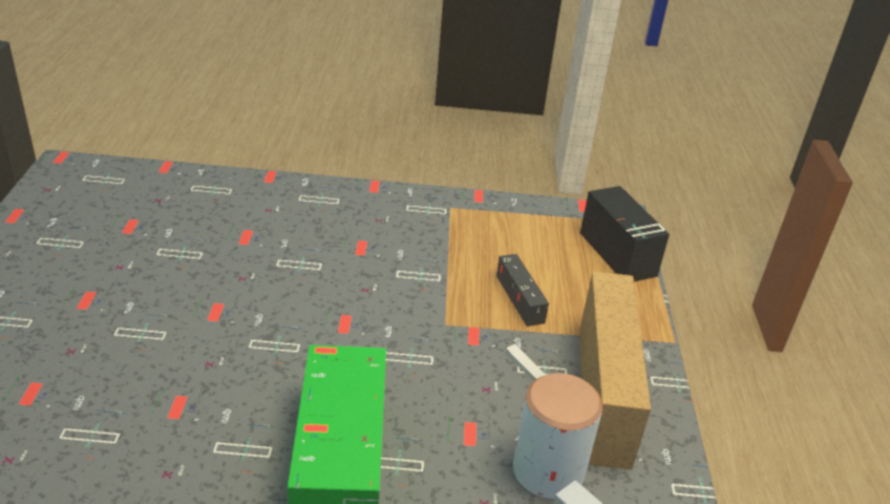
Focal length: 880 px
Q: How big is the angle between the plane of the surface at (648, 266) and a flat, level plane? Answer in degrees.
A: 90 degrees
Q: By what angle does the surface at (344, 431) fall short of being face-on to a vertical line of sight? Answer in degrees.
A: 0 degrees
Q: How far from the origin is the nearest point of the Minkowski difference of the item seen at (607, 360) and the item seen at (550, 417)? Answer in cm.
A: 0.6 centimeters
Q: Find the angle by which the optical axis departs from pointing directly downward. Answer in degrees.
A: 54 degrees
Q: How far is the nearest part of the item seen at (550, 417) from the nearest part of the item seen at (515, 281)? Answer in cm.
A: 18.8 centimeters
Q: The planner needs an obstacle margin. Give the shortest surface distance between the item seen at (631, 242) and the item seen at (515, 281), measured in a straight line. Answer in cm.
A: 13.4 centimeters
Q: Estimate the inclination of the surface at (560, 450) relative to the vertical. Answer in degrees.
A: 0 degrees
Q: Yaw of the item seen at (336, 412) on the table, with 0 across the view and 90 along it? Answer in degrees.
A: 89 degrees
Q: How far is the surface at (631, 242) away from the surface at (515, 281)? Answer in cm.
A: 16.6 centimeters
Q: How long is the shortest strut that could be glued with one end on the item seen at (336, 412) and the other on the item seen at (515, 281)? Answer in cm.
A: 21.4 centimeters
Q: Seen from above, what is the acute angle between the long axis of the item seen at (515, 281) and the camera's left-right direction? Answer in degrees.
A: 71 degrees
